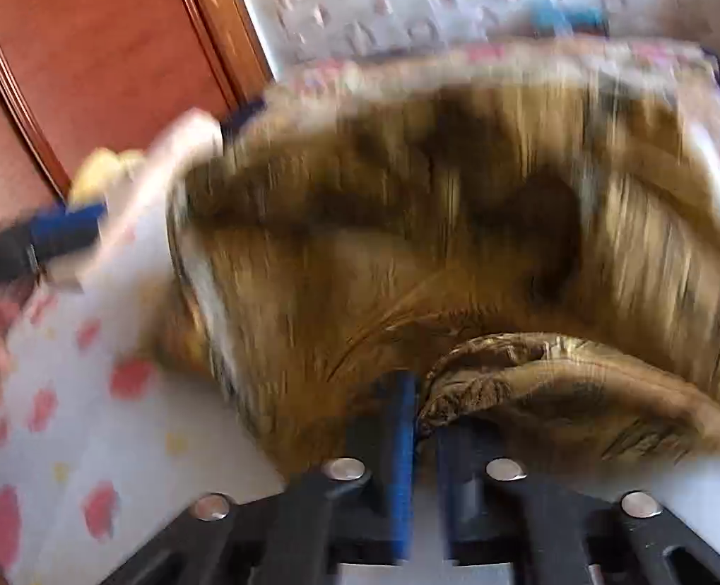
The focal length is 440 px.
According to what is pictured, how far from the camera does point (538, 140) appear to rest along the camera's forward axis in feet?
0.45

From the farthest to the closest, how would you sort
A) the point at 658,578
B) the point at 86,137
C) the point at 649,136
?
1. the point at 86,137
2. the point at 649,136
3. the point at 658,578

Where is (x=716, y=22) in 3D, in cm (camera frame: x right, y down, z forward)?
(139.2, -110.1, 106.6)

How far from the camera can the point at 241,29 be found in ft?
5.96

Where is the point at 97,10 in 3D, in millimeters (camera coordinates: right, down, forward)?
(-709, -690, 795)

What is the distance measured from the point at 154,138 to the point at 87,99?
0.24 metres

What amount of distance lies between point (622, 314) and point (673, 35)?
6.285 ft

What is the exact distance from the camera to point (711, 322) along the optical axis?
0.09 metres

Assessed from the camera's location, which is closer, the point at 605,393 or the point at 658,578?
the point at 658,578

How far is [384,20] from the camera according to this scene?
170.8 cm

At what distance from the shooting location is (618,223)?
0.388 feet

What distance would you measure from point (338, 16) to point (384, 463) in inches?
84.14

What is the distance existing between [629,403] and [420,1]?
77.89 inches

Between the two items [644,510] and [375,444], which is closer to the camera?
[644,510]

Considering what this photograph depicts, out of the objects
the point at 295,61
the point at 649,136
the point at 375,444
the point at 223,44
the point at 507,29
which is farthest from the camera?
the point at 295,61

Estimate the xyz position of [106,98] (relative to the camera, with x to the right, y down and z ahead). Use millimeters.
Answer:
(-665, -472, 900)

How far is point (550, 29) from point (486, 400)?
68.25 inches

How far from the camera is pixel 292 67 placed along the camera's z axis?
2042 mm

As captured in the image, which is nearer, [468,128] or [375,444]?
[375,444]

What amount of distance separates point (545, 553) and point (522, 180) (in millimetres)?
121

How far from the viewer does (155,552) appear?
0.06 meters

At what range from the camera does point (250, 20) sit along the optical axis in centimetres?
185.8

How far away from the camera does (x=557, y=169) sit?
5.25 inches
